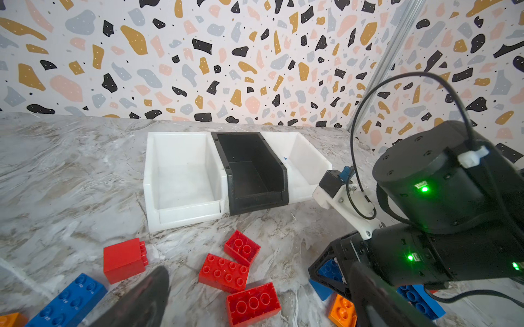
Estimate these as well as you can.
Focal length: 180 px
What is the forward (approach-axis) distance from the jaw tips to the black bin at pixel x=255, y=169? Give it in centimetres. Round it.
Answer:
36
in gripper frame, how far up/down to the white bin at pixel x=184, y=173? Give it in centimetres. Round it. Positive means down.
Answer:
9
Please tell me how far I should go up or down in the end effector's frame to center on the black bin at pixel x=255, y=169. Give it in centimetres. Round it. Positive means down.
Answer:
12
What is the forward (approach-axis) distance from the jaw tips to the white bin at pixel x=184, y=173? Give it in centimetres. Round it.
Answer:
30
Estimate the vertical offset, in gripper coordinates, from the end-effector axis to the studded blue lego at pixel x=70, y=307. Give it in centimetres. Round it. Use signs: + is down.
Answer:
12
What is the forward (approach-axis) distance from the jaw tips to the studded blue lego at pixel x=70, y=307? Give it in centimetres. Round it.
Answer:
6
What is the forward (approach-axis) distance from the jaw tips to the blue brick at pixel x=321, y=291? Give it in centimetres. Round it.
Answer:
11
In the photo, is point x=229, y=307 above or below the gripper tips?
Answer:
below
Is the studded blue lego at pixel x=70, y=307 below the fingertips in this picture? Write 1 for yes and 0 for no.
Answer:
1
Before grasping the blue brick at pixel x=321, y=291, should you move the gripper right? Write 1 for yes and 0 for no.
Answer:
1
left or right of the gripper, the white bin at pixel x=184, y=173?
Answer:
left
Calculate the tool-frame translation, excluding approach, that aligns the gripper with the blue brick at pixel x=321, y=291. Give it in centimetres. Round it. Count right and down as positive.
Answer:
(10, 18)
